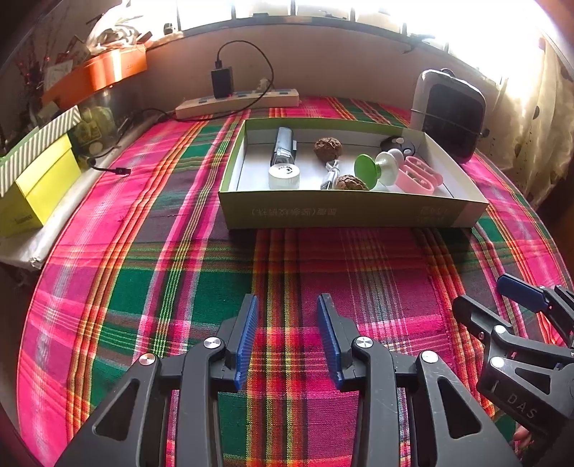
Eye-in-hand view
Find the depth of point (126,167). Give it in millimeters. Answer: about 241 millimeters
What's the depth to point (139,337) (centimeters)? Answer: about 10.9 centimeters
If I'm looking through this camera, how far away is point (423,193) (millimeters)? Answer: about 176 millimeters
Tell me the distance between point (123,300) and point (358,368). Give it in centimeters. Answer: about 15.5 centimeters
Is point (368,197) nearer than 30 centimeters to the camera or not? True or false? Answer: true
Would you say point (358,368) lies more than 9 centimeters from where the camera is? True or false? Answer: false
